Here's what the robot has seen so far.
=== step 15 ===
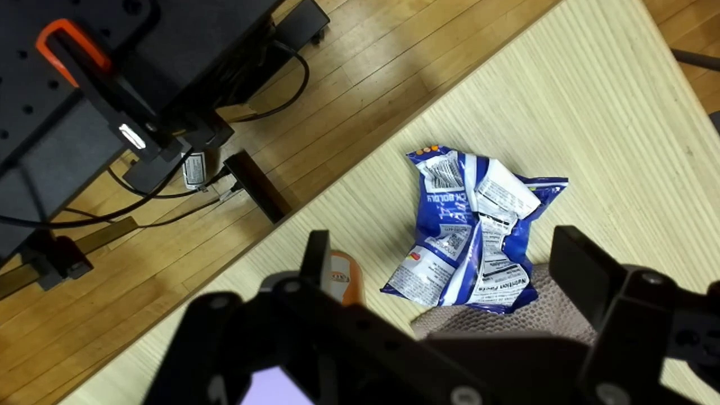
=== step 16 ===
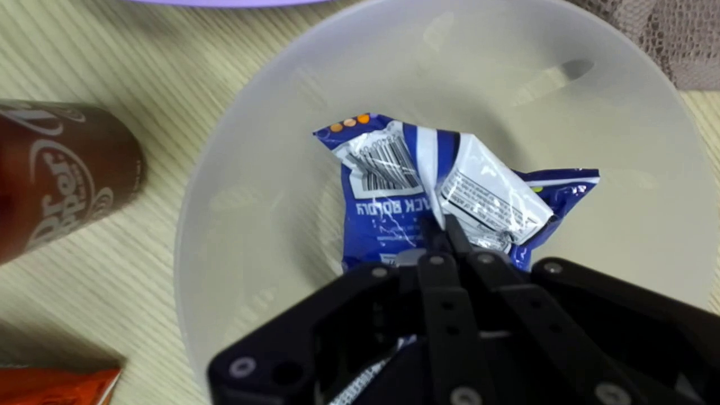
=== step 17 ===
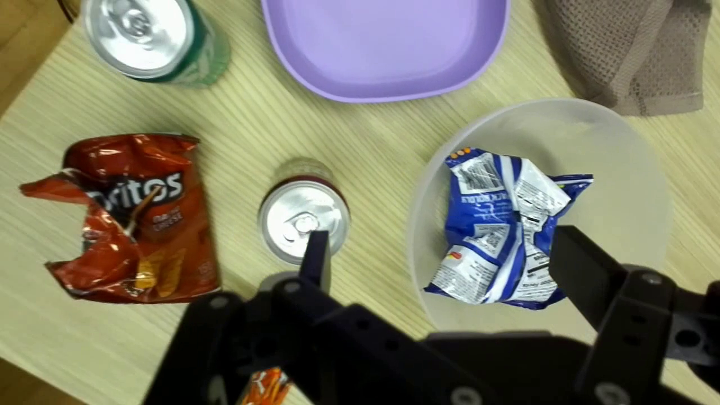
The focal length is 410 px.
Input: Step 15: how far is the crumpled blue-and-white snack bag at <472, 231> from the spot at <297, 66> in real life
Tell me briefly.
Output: Around 0.824 m.
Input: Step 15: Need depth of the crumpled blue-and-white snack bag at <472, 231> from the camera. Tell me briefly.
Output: It's roughly 0.311 m from the lens.
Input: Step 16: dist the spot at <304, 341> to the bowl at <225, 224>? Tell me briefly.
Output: roughly 0.076 m
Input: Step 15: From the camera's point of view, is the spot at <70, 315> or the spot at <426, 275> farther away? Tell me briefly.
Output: The more distant is the spot at <70, 315>.
